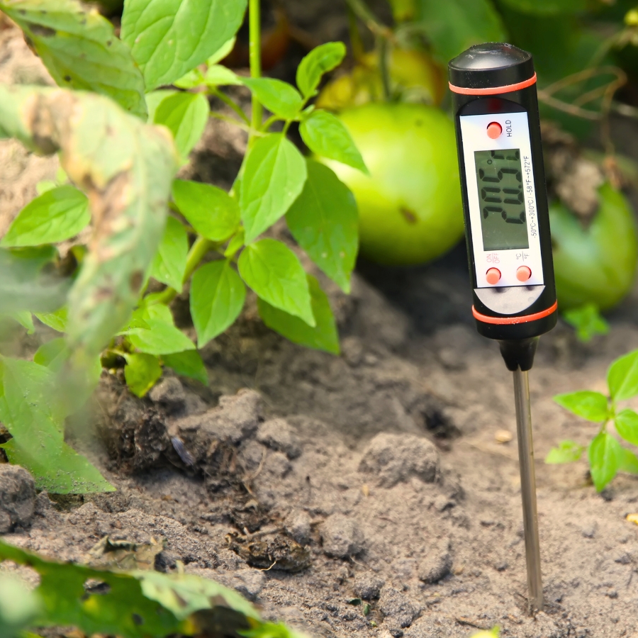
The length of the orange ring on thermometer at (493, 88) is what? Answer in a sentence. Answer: Tip to tip, the orange ring on thermometer at (493, 88) measures about 0.9 in.
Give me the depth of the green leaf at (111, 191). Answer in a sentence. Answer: The distance between the camera and the green leaf at (111, 191) comes out to 10.8 in.
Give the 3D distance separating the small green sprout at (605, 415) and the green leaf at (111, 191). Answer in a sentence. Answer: The vector from the small green sprout at (605, 415) to the green leaf at (111, 191) has a length of 7.9 in.
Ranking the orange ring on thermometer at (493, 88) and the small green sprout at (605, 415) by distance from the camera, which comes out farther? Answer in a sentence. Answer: Of the orange ring on thermometer at (493, 88) and the small green sprout at (605, 415), the one sitting further away is the small green sprout.
